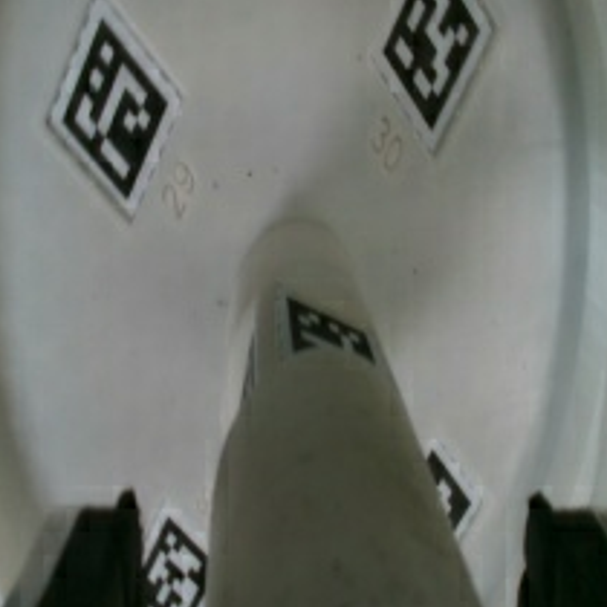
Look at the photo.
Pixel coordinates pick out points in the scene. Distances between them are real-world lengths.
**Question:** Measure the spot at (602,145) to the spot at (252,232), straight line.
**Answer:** Approximately 10.5cm.

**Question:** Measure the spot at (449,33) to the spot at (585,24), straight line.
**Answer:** Approximately 3.8cm.

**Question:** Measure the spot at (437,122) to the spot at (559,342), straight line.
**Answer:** Approximately 6.2cm.

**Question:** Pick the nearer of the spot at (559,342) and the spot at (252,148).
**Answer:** Should be the spot at (252,148).

